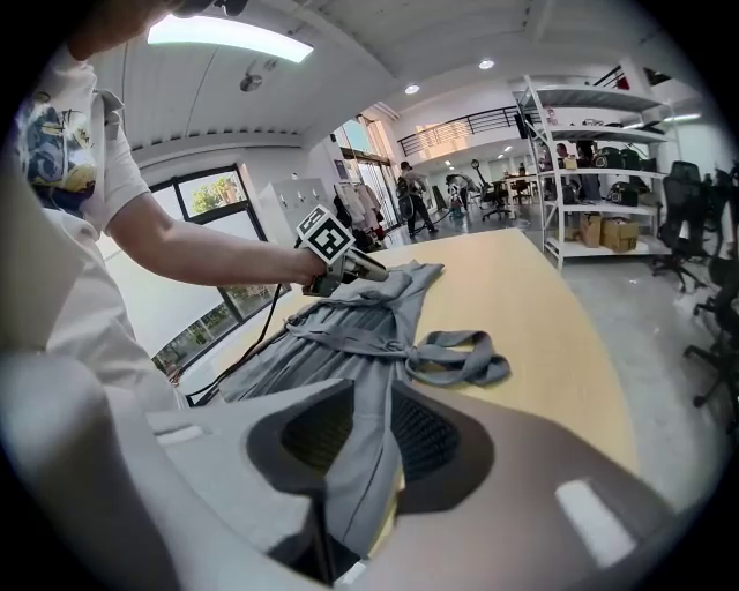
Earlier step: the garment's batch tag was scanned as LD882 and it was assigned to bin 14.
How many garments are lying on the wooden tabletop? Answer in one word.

One

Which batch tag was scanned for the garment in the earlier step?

The scanned batch tag was LD882.

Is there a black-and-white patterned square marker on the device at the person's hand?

Yes, there is.

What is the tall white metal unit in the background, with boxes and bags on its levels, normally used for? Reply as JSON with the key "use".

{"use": "storing items"}

Give me the depth of the garment at <348, 319>. Give it in inches. Just the number.

17

